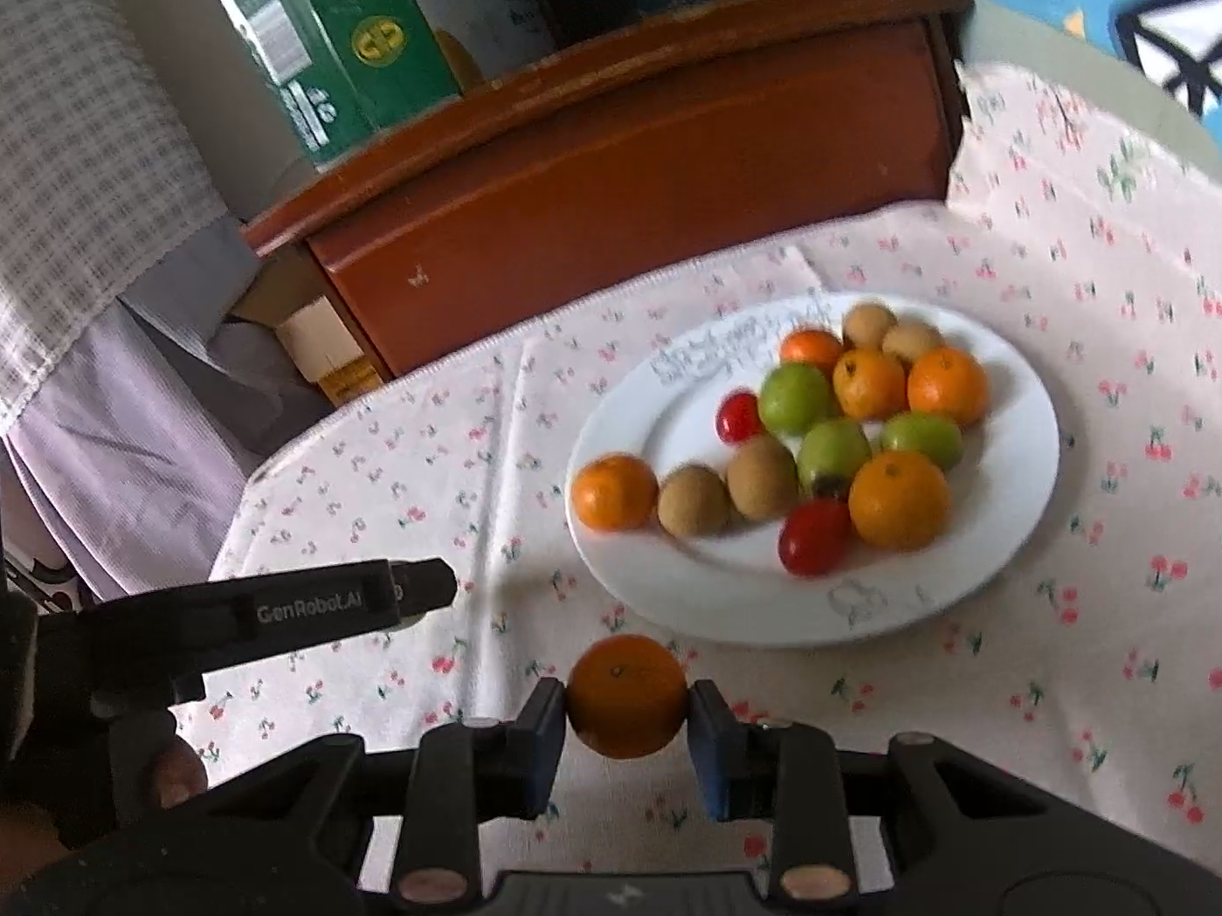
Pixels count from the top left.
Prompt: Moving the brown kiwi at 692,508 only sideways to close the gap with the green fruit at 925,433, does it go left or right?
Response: right

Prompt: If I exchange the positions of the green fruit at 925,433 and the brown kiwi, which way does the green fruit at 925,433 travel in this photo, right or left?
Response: left

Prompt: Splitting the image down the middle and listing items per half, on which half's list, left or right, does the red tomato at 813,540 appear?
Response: right

